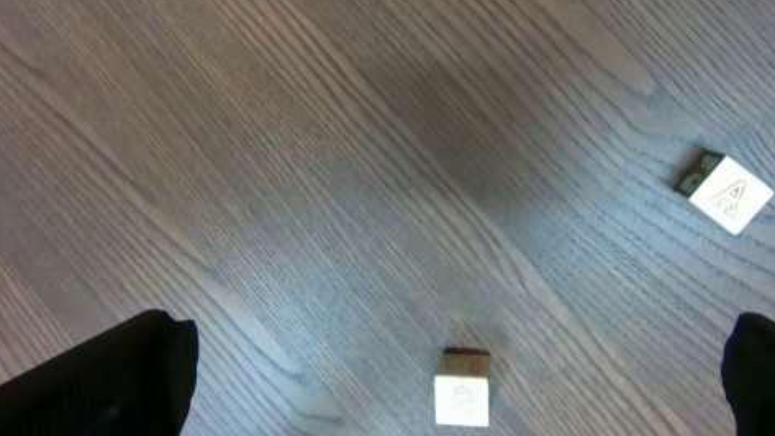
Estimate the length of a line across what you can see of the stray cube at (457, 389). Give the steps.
Physical size ≈ 3.0 cm
Opposite edges: (435, 389), (487, 389)
Size in the image = 487 - 435 = 52 px
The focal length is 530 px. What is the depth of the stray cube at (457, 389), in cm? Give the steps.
Depth = focal length · physical size / size in the image = 530 · 3.0 / 52 = 30.6 cm
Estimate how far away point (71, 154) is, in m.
0.358
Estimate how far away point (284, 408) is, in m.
0.352
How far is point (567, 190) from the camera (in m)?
0.310
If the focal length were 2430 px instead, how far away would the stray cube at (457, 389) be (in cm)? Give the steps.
Depth = focal length · physical size / size in the image = 2430 · 3.0 / 52 = 140.2 cm
